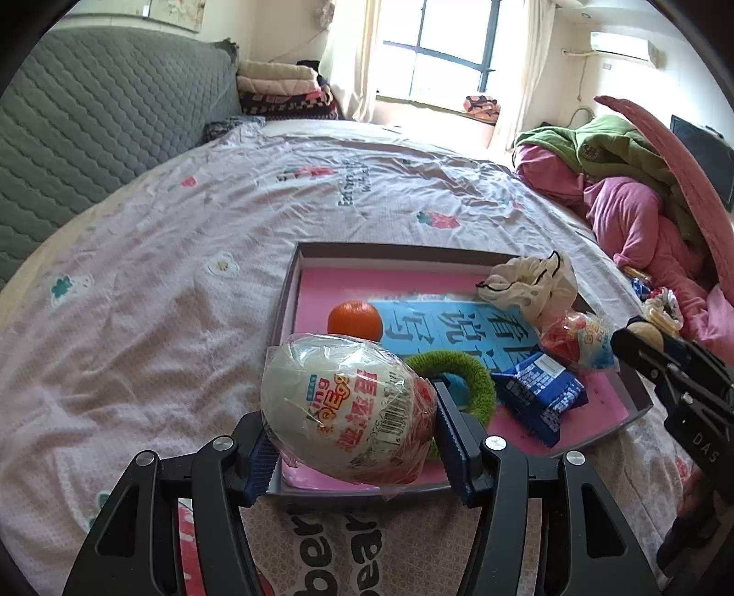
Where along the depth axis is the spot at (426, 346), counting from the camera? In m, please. Depth: 0.215 m.
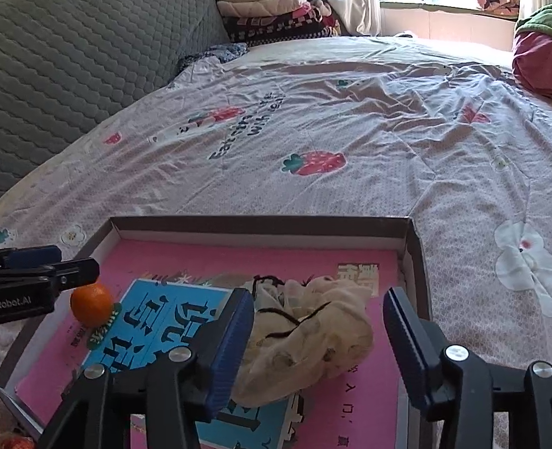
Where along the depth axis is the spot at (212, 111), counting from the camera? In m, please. Depth: 0.562 m.
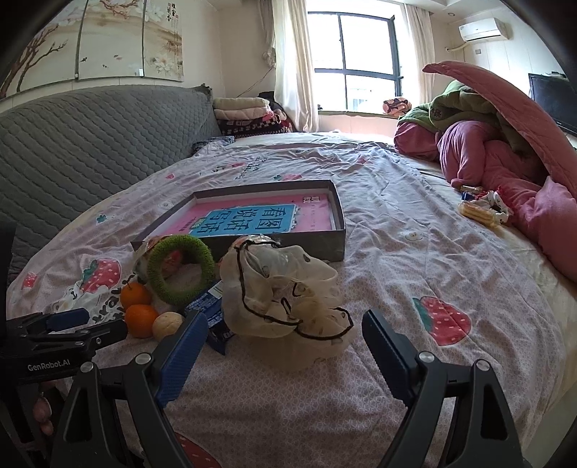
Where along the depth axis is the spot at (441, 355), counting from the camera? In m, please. Depth: 0.134 m.
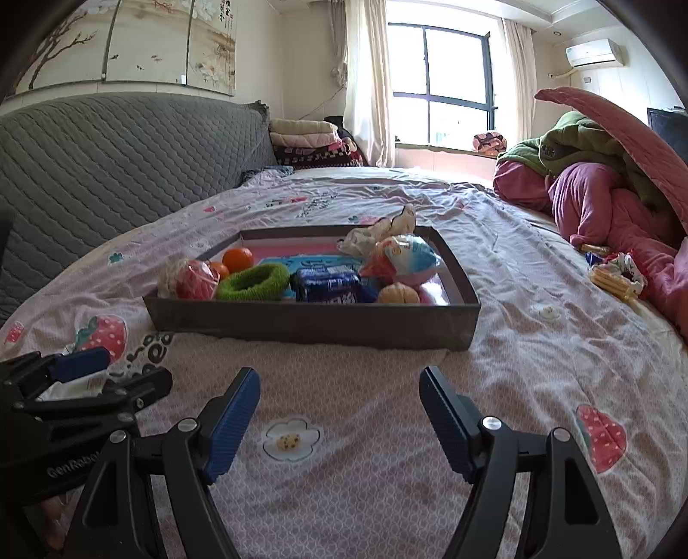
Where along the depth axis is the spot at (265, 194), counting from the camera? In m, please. Depth: 0.760 m.
